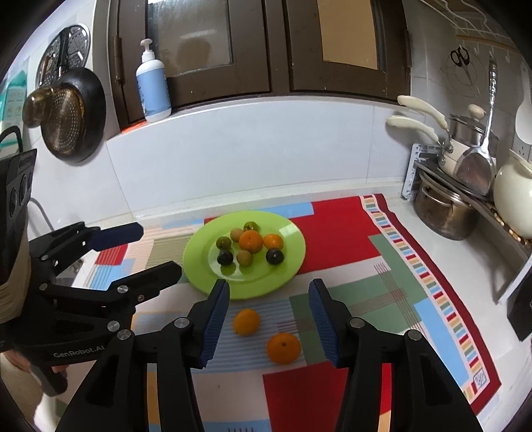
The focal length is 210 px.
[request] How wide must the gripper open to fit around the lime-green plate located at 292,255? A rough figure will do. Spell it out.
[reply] Twenty-two centimetres
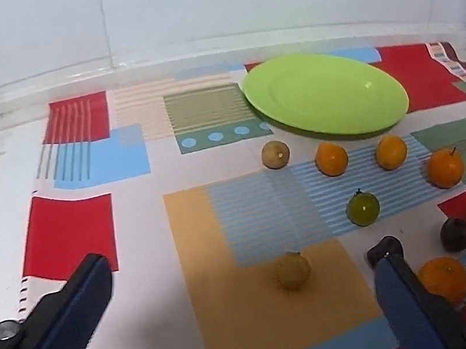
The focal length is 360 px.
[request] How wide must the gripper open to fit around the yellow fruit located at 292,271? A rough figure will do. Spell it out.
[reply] Three centimetres
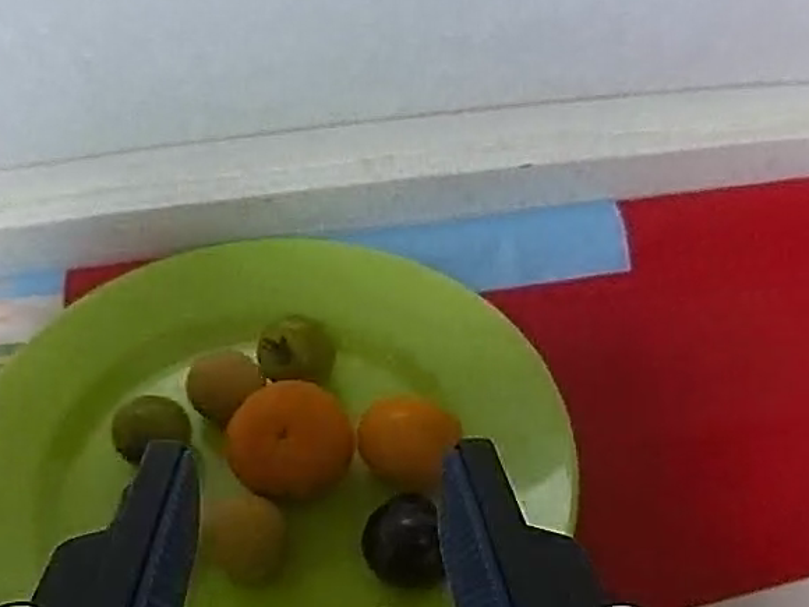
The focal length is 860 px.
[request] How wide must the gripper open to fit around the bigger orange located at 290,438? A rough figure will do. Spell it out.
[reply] Four centimetres
